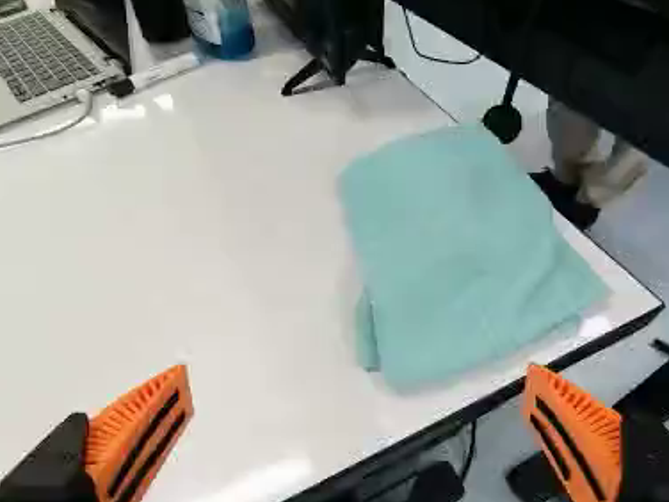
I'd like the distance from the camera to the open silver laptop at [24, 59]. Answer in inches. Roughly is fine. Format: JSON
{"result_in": 24}
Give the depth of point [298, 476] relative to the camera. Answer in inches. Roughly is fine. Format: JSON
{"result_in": 10}
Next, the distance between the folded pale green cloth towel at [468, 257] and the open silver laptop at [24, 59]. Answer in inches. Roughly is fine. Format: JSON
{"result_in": 25}
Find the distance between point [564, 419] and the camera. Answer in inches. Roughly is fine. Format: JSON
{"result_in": 5}
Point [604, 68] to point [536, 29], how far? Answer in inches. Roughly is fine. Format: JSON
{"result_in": 4}
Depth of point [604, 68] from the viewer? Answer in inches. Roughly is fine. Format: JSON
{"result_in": 17}
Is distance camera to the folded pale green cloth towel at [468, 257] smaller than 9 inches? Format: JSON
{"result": false}
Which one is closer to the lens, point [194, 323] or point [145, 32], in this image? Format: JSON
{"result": "point [194, 323]"}
